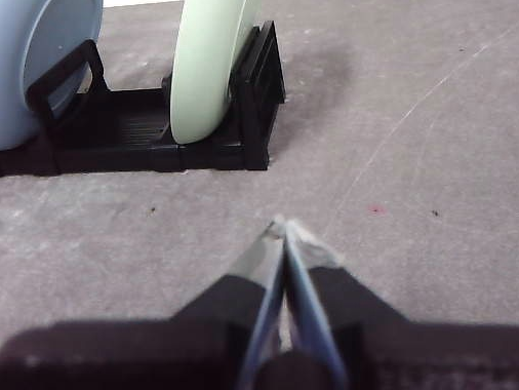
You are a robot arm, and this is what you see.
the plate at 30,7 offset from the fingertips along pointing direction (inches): 8.4
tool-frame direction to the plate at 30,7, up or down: up
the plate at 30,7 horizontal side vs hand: left
